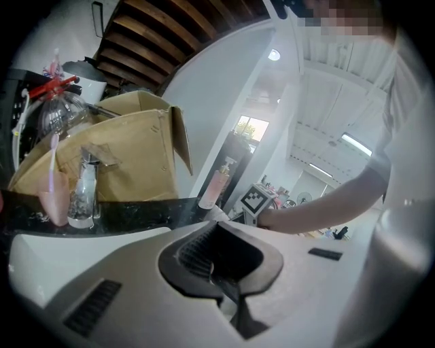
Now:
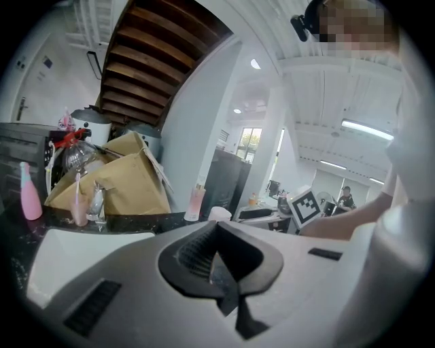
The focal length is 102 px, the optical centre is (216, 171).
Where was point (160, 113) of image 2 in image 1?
[162, 81]
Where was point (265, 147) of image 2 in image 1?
[269, 141]
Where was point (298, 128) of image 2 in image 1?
[298, 128]
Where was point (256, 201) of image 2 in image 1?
hidden
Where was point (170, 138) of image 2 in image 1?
hidden
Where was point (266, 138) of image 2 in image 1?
[271, 133]
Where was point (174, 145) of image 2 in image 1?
hidden
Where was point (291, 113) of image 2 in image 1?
[296, 113]
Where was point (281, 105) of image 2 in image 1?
[294, 103]
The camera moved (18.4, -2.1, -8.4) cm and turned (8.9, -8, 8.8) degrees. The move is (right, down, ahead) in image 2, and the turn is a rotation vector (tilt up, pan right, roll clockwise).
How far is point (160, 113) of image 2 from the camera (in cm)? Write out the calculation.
Same point in image 1: (162, 81)
Lens distortion: too large to triangulate
Depth by eye: about 175.4 cm
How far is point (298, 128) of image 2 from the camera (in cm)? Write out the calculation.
Same point in image 1: (298, 128)
Lens distortion: too large to triangulate
Depth by eye: about 243.1 cm
